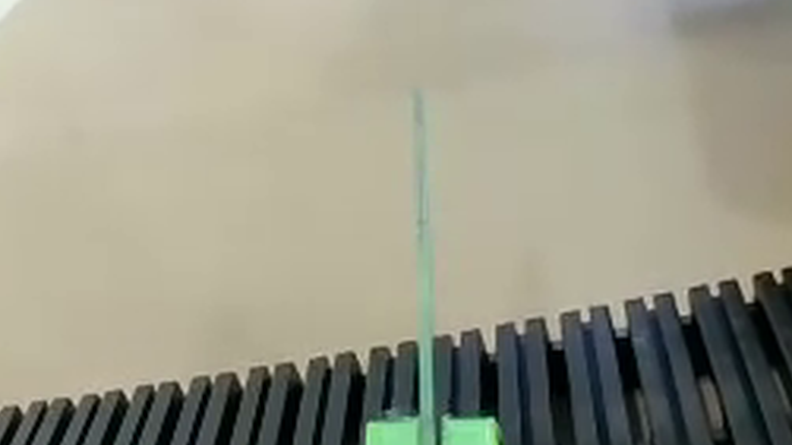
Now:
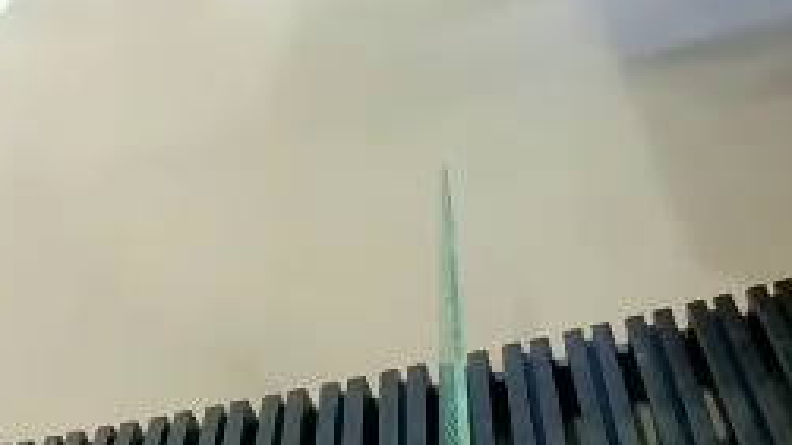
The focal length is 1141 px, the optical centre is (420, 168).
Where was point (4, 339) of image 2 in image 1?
[3, 304]
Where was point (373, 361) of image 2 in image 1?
[365, 337]
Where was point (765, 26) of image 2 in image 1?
out of view
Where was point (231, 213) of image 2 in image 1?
[240, 185]
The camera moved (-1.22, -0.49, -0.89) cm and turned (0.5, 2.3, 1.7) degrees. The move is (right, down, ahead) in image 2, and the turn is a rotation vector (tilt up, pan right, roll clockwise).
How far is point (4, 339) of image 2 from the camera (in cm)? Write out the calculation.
Same point in image 1: (3, 304)
Lens distortion: too large to triangulate
Depth by eye ≈ 37.1 cm
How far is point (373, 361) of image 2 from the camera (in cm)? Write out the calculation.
Same point in image 1: (365, 337)
Lens distortion: small
Corrected for the turn = (365, 337) rotated by (-0.5, -2.3, -1.7) degrees = (324, 350)
Disparity in x = 324 − 373 = -49 px
Pixels from centre = 324 − 420 = -96 px
Depth = (focal length × move right − pixels from centre × move ahead) / disparity = (1141 × (-1.22) − (-96) × (-0.89)) / (-49) = (-1392.02 − 85.44) / (-49) = -1477.46 / (-49) = 30.2 cm
